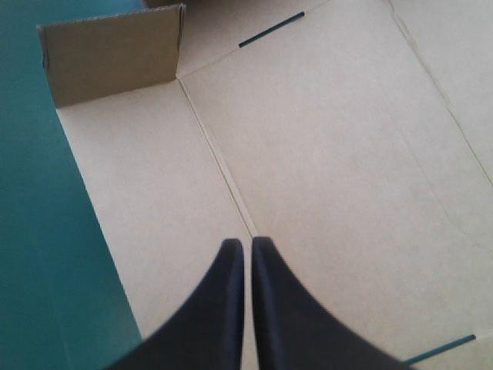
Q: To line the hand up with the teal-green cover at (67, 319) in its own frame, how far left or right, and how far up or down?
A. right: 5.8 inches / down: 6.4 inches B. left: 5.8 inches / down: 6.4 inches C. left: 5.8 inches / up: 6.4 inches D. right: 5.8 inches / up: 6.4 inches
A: B
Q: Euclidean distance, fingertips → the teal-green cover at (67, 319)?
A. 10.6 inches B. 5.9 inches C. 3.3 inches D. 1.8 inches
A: A
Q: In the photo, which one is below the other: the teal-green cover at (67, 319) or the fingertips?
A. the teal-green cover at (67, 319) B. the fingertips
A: A
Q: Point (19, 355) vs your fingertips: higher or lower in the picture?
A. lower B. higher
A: A
